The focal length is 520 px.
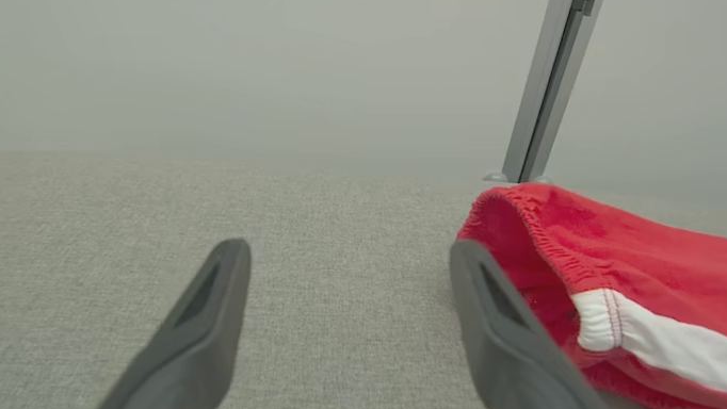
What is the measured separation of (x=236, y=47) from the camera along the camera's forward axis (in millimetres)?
684

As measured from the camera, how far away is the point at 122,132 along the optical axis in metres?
0.746

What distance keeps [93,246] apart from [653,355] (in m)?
0.298

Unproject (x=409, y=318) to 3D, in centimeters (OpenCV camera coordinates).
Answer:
(2.5, 6.0, 27.5)

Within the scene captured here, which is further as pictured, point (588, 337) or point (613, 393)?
point (613, 393)

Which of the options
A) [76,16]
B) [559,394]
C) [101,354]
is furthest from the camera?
[76,16]

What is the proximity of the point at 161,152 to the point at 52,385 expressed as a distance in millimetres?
584

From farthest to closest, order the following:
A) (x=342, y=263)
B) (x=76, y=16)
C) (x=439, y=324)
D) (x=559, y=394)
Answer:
(x=76, y=16)
(x=342, y=263)
(x=439, y=324)
(x=559, y=394)

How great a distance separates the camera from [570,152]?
0.761 metres

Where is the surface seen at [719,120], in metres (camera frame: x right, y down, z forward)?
(0.502, -0.119, 0.728)

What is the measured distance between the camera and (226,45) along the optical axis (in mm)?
683

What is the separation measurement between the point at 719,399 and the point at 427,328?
129mm

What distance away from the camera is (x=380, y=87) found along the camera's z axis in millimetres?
707

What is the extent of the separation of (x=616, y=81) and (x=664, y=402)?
1.923ft

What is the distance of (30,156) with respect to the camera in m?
0.436

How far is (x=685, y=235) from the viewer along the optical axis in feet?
0.978

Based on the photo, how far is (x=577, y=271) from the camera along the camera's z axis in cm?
21.9

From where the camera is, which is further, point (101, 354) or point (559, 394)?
point (101, 354)

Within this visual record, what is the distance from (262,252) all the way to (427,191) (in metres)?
0.163

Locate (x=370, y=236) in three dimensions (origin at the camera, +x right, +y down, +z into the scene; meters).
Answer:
(0.005, 0.021, 0.347)

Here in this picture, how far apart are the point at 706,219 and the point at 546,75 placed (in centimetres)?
33.6

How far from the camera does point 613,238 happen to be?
283 millimetres

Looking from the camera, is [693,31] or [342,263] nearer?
[342,263]
